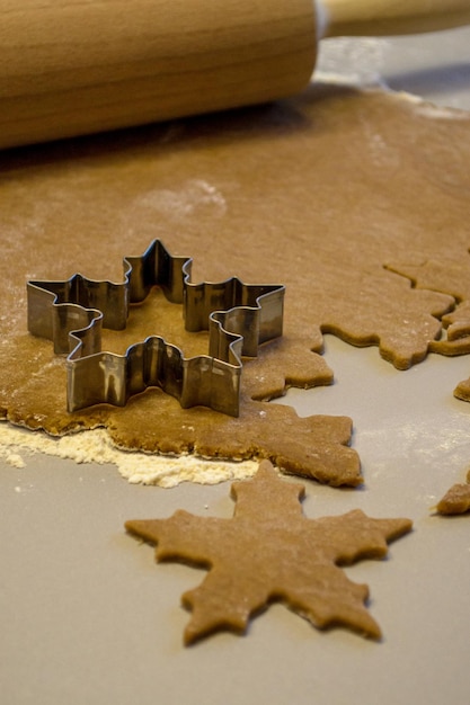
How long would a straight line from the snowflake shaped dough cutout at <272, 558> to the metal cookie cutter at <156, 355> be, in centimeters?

approx. 8 cm

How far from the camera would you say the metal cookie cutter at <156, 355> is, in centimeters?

approx. 45 cm

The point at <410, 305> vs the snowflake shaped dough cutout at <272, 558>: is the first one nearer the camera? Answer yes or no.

no

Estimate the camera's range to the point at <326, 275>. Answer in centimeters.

approx. 52 cm

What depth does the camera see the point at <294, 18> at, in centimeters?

approx. 62 cm

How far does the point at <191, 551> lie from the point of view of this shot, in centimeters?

approx. 40 cm

